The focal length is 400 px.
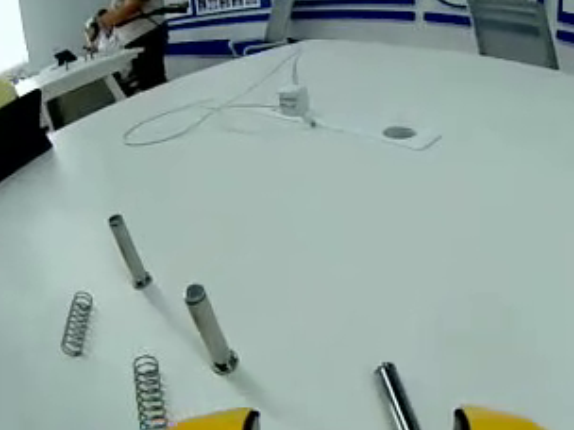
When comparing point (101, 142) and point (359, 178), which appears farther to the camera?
point (101, 142)

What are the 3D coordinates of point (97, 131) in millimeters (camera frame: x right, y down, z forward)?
(-365, -157, 685)

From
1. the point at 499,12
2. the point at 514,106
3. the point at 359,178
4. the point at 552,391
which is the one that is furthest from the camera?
the point at 499,12

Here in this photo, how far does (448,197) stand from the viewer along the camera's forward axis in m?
0.326

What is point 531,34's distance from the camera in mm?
1177

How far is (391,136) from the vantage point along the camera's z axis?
1.478 feet

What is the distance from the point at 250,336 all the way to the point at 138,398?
77 mm

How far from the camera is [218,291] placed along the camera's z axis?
269 millimetres

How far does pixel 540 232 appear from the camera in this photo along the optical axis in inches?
10.39

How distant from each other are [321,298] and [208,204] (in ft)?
0.559

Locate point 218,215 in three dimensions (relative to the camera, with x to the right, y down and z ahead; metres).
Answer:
(-0.062, 0.001, 0.353)

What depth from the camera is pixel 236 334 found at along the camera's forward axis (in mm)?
234

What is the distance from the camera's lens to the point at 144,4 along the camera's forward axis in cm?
215.5

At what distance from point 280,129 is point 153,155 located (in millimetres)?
175

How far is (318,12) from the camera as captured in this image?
253.8 centimetres

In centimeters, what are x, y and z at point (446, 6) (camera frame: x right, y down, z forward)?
(83.5, -117.6, 186.0)

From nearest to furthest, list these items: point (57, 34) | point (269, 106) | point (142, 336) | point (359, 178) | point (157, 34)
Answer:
point (142, 336) < point (359, 178) < point (269, 106) < point (157, 34) < point (57, 34)

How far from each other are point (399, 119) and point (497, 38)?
3.190 ft

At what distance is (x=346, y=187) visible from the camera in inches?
14.30

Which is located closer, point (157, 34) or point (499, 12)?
point (499, 12)

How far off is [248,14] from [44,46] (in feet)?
8.688

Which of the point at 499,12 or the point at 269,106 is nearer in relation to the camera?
the point at 269,106

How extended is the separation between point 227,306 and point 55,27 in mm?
4962
